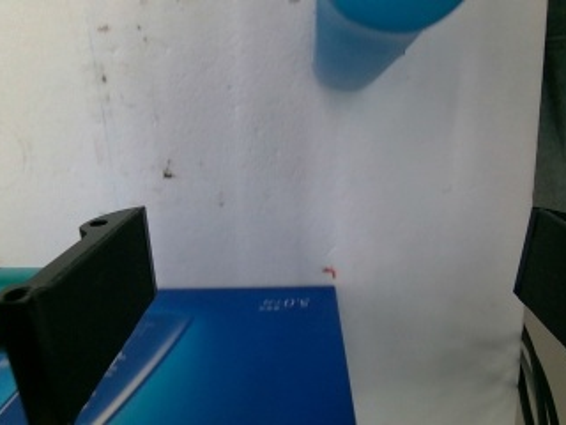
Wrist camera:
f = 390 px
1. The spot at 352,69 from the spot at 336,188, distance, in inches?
Roughly 3.1in.
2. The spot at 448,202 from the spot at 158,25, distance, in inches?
Roughly 9.0in.
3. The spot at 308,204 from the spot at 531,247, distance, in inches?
Roughly 7.3in.
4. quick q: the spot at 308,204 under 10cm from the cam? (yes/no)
no
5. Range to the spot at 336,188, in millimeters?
I'd say 269mm.
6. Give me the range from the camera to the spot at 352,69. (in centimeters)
Estimated at 25.2cm.
